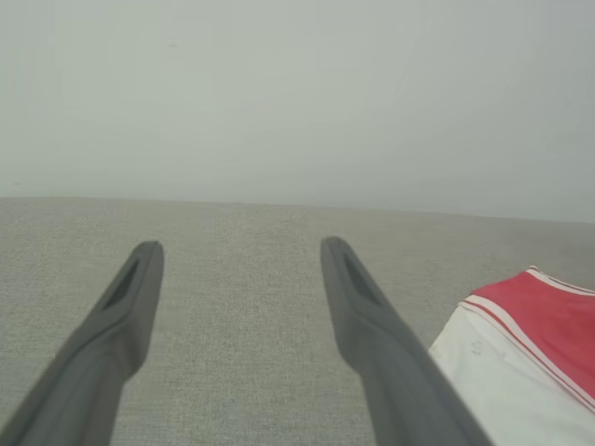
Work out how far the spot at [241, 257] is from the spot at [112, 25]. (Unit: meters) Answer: 0.406 m
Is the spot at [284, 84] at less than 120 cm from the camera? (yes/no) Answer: Yes
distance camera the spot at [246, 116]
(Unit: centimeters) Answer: 61.6 cm
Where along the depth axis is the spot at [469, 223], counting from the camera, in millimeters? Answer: 506 mm
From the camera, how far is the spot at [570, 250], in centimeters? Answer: 46.3 cm
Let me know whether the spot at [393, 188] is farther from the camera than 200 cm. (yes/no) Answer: No
